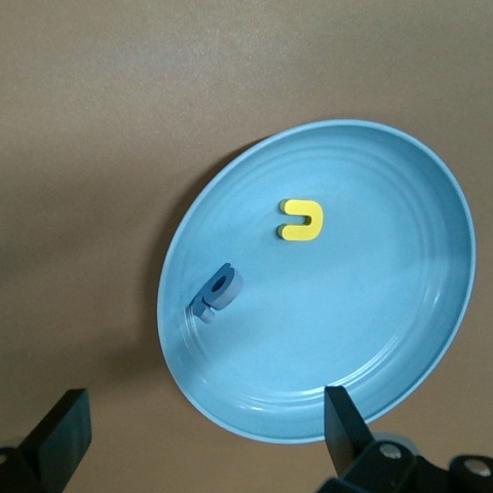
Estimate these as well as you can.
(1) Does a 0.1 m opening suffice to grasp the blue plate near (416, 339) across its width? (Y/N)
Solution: N
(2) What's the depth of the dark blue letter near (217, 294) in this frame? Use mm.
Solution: Estimated at 212 mm.
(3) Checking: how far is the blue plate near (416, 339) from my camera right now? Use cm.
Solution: About 26.5 cm.
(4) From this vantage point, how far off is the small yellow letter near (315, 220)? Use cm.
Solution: Depth: 22.6 cm.
